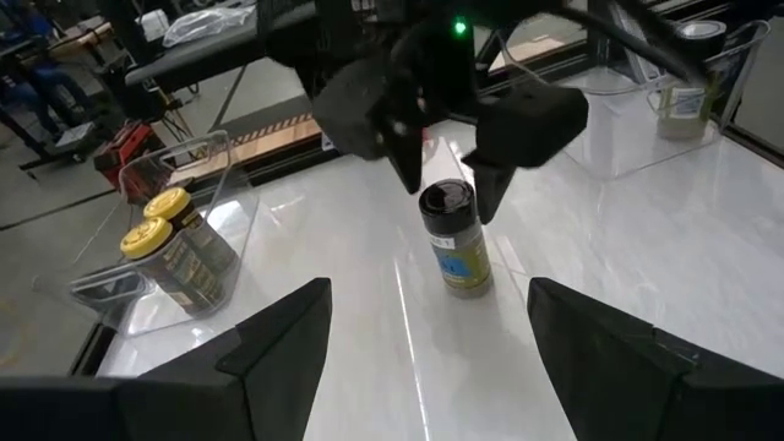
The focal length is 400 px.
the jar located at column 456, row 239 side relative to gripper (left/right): right
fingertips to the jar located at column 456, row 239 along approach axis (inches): 7.2
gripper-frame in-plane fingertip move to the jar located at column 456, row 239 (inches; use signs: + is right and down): [1.4, 2.3]
